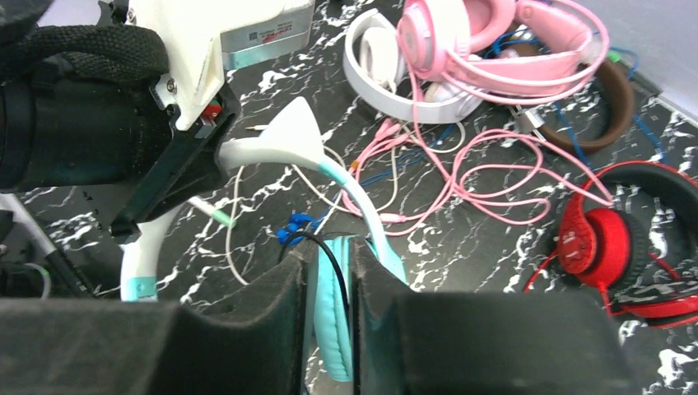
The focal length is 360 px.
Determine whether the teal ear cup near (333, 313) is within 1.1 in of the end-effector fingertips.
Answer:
no
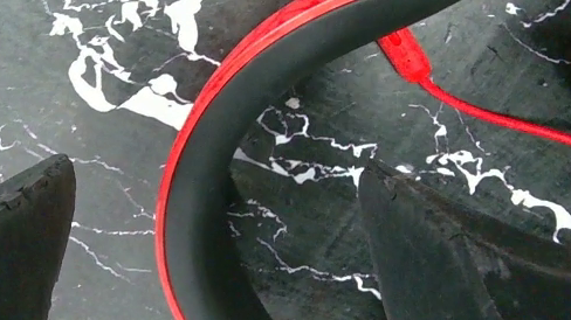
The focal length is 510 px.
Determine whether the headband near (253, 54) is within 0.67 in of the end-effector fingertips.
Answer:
no
